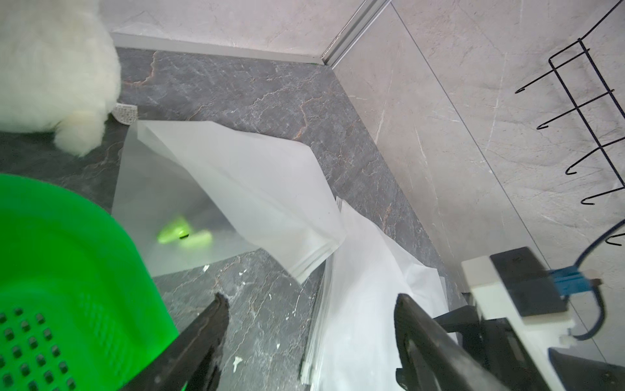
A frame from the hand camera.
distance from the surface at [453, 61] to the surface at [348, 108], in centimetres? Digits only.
24.4
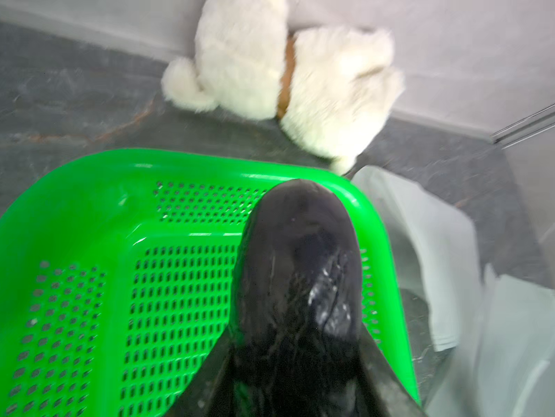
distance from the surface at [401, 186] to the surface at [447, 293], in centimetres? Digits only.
11.9
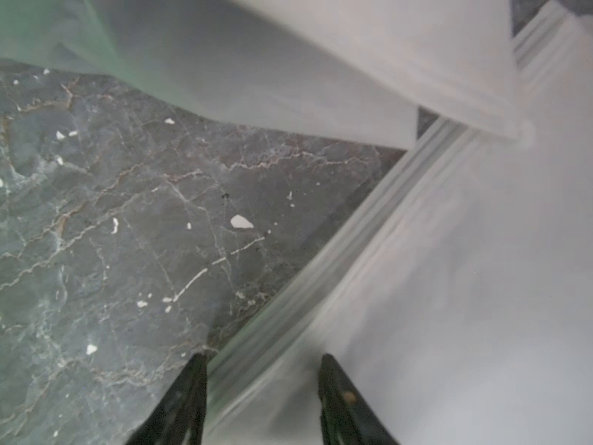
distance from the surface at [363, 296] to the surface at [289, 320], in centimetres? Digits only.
3.0
